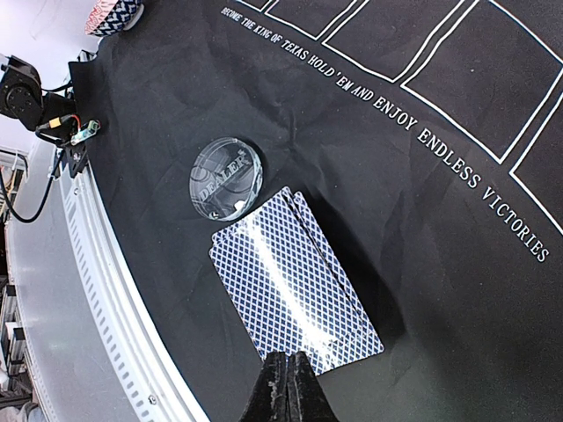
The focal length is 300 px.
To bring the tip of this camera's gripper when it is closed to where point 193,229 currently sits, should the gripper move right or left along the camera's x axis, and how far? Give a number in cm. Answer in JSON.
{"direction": "left", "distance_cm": 6.9}

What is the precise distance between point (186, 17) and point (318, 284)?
1.039ft

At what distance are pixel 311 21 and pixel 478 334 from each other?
0.237m

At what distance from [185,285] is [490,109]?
0.239m

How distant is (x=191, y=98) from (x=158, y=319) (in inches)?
7.70

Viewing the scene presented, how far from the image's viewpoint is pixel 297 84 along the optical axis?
196mm

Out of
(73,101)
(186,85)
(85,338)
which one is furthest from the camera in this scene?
(73,101)

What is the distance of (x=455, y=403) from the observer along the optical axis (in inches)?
4.80

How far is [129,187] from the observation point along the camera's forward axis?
0.273 m

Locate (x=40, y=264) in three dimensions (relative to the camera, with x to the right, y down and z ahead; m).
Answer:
(-0.419, 0.095, 0.393)

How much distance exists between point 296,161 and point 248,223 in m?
0.050

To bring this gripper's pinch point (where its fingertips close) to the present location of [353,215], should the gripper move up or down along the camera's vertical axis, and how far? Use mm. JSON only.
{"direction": "up", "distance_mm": 49}

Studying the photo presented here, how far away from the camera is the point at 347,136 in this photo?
0.571 feet

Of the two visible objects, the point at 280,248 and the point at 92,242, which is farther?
the point at 92,242

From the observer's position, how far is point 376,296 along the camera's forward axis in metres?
0.154

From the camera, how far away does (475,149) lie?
0.138 m

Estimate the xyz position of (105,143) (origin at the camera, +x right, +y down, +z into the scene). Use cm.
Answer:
(-21.7, -8.0, 31.6)

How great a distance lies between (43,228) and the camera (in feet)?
1.303

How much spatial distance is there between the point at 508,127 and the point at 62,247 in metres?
0.499

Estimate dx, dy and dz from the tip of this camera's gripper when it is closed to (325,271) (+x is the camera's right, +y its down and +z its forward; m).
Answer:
(0.020, -0.021, 0.057)

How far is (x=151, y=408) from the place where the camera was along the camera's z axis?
0.732ft

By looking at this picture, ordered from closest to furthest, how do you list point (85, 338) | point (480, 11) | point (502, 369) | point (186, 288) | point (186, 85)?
point (502, 369) < point (480, 11) < point (186, 288) < point (186, 85) < point (85, 338)

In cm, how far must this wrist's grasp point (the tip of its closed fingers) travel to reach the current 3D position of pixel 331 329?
5.6

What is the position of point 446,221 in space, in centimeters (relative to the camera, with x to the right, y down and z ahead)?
(8.6, 0.7, 14.2)

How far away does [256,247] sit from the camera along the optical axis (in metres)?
0.168

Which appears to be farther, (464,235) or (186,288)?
(186,288)

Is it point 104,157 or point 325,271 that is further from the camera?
point 104,157
